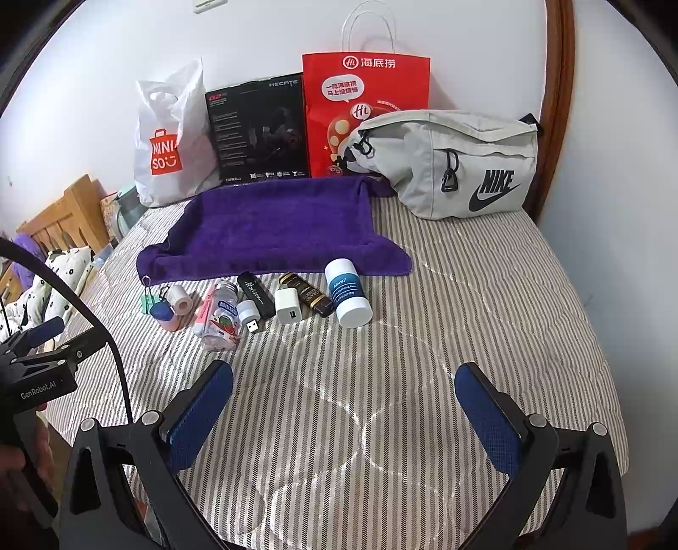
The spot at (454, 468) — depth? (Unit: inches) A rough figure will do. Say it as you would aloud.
Seven inches
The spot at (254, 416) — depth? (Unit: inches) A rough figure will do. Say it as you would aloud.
Eight inches
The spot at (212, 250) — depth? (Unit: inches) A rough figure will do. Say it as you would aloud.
Fifteen inches
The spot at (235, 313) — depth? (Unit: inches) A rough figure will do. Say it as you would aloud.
Eleven inches
